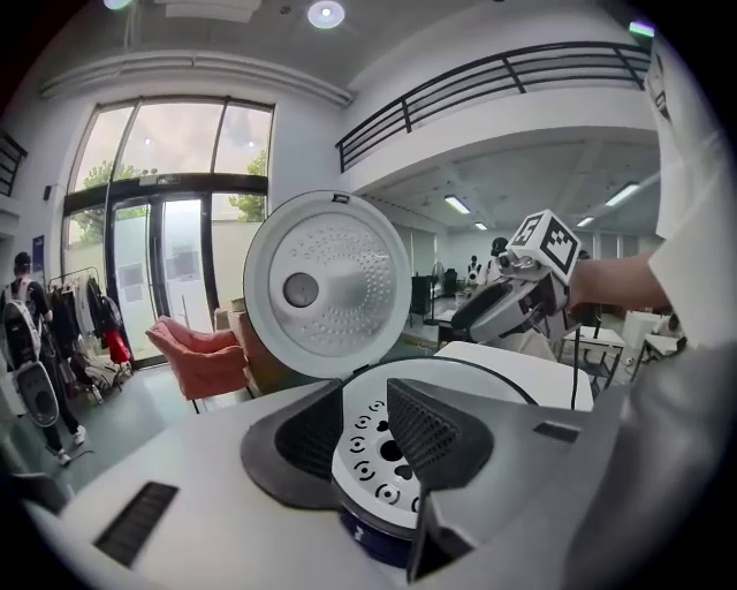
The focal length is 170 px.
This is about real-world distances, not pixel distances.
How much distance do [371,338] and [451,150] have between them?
2.36m

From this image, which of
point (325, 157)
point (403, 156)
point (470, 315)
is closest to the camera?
point (470, 315)

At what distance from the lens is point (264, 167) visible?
7.547ft

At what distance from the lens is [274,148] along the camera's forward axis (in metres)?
2.14

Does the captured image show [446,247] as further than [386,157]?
Yes

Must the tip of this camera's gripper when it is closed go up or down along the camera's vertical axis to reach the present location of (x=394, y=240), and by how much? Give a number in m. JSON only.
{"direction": "up", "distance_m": 0.150}

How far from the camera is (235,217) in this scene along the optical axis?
2218 millimetres

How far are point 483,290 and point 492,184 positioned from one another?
3703 mm

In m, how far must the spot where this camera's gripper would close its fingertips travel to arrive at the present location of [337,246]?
0.20

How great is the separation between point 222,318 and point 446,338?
2881mm

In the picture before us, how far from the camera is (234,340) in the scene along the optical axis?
154.5 centimetres

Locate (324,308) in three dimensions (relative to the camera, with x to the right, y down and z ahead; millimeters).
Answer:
(-62, 19, 258)

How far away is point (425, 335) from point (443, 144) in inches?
117.99

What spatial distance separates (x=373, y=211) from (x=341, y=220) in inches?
2.13

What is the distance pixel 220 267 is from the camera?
2.20 meters

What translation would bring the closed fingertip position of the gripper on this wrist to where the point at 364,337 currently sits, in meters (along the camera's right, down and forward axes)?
(-0.009, 0.017, 0.178)

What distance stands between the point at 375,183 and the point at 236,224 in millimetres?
2288

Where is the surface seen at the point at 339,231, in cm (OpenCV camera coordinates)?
(-3.8, -9.6, 24.7)

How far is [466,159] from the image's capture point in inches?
73.87

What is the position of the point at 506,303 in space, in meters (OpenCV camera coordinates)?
(0.170, 0.010, 0.176)

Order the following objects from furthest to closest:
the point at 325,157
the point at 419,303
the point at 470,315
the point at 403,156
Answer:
the point at 419,303
the point at 325,157
the point at 403,156
the point at 470,315

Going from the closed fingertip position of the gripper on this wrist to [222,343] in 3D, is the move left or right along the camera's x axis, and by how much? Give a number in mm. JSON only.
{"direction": "left", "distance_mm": 1449}

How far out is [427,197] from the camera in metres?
3.38

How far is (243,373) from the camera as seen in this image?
1.26 metres

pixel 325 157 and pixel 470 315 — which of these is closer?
pixel 470 315

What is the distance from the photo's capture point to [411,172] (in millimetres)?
2096

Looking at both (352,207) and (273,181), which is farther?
(273,181)
